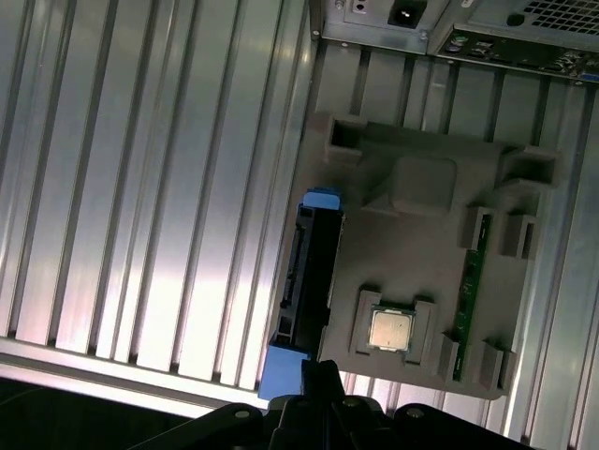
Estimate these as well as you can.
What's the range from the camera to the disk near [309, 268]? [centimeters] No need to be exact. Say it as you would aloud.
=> eighteen centimetres
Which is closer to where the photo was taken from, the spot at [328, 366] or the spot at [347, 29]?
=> the spot at [328, 366]
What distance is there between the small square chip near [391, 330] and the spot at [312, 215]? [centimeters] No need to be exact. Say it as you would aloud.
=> eighteen centimetres
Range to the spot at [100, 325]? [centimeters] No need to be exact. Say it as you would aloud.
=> thirty-four centimetres
